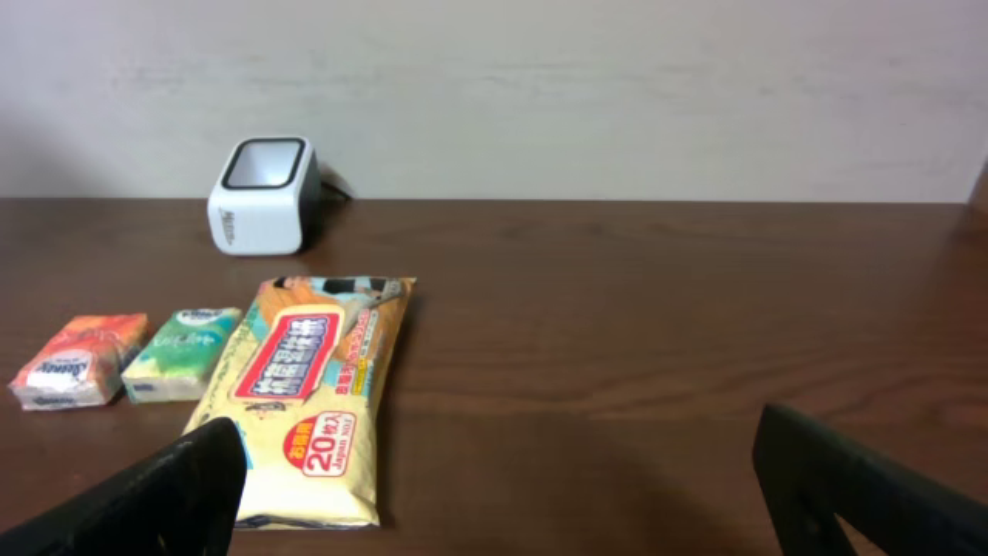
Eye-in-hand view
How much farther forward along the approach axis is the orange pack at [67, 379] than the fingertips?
Approximately 0.181 m.
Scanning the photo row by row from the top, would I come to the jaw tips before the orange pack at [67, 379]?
No.
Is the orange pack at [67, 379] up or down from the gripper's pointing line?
Down.
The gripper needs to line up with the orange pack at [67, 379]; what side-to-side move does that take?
Left by 0.265 m.
